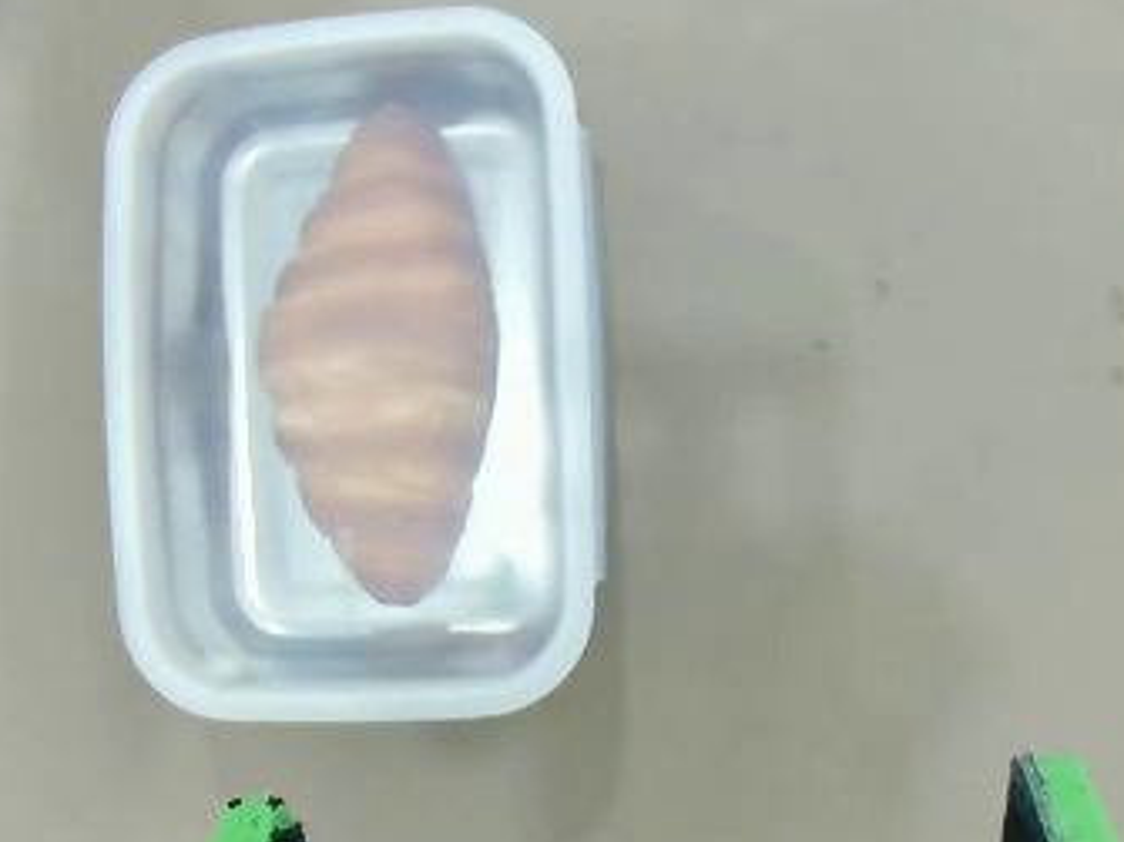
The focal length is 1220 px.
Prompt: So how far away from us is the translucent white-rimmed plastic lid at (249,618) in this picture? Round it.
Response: roughly 0.37 m

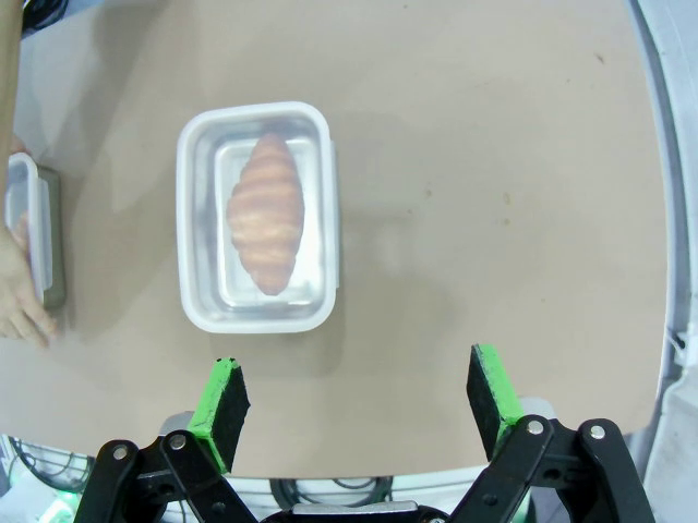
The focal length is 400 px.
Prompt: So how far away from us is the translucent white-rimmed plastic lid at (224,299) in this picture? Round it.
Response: roughly 0.37 m

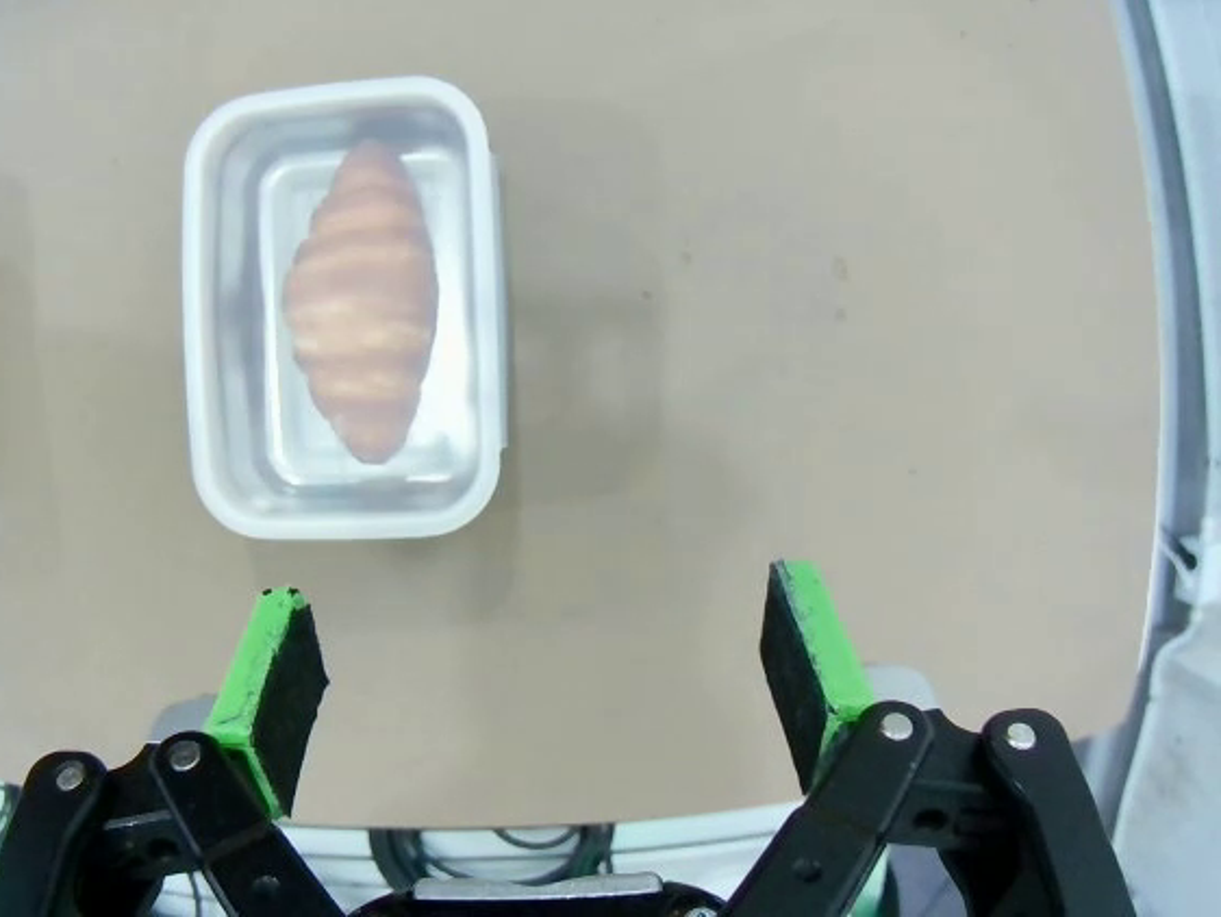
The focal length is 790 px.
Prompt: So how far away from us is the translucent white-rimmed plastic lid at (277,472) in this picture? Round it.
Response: roughly 0.37 m

